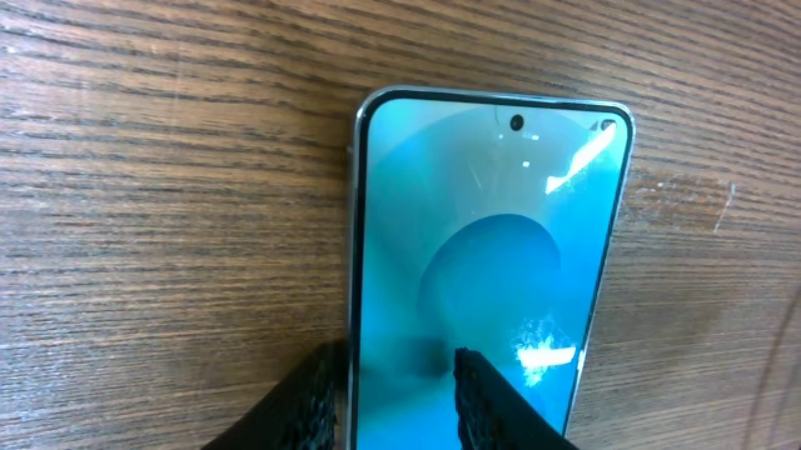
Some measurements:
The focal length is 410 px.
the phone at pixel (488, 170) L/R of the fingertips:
right
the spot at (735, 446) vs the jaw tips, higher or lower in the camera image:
lower
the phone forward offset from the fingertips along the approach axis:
14 millimetres
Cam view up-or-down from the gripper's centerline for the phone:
up
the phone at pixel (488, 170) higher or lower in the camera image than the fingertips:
higher
